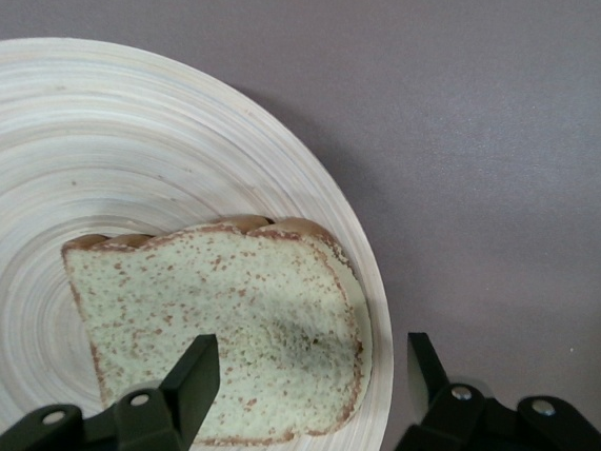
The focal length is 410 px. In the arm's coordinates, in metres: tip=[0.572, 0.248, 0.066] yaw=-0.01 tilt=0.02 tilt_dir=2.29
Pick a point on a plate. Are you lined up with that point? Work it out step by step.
Plate: at (122, 140)
Going straight down, the gripper lands at: (315, 329)
Offset right in the image ≈ -0.092 m
Offset up in the image ≈ 0.086 m
Image right, in the arm's axes = (cos(yaw), sin(yaw)) = (cos(-0.01), sin(-0.01)) = (1.000, -0.010)
Image up, in the arm's axes = (-sin(yaw), cos(yaw)) = (0.010, 1.000)
Move = offset right · image right + offset up · image up = -0.092 · (1.000, -0.010) + 0.086 · (0.010, 1.000) = (-0.091, 0.087) m
New position = tip + move = (0.572, 0.248) + (-0.091, 0.087) = (0.481, 0.335) m
Length of the move = √((-0.091)² + 0.087²) = 0.126 m
Lined up (within 0.02 m)? 0.126 ≥ 0.02, so no
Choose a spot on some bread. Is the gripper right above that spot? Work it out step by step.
Bread: at (275, 288)
Going straight down, the gripper lands at: (315, 329)
Offset right in the image ≈ -0.018 m
Offset up in the image ≈ 0.019 m
Image right, in the arm's axes = (cos(yaw), sin(yaw)) = (cos(-0.01), sin(-0.01)) = (1.000, -0.010)
Image up, in the arm's axes = (-sin(yaw), cos(yaw)) = (0.010, 1.000)
Move = offset right · image right + offset up · image up = -0.018 · (1.000, -0.010) + 0.019 · (0.010, 1.000) = (-0.018, 0.019) m
New position = tip + move = (0.572, 0.248) + (-0.018, 0.019) = (0.554, 0.267) m
Length of the move = √((-0.018)² + 0.019²) = 0.026 m
Lined up (within 0.02 m)? 0.026 ≥ 0.02, so no
